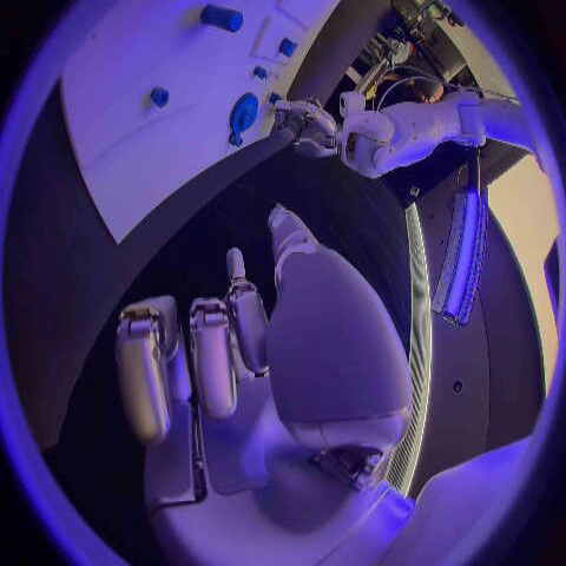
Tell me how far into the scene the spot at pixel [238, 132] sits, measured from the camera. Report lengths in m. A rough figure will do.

roughly 0.23 m

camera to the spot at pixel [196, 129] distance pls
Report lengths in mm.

roughly 160 mm

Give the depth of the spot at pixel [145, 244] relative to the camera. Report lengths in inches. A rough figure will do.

roughly 9 in

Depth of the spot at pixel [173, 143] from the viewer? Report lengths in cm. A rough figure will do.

roughly 14 cm

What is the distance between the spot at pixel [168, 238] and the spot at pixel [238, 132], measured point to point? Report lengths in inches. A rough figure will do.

roughly 9 in

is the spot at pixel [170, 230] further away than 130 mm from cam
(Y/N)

Y

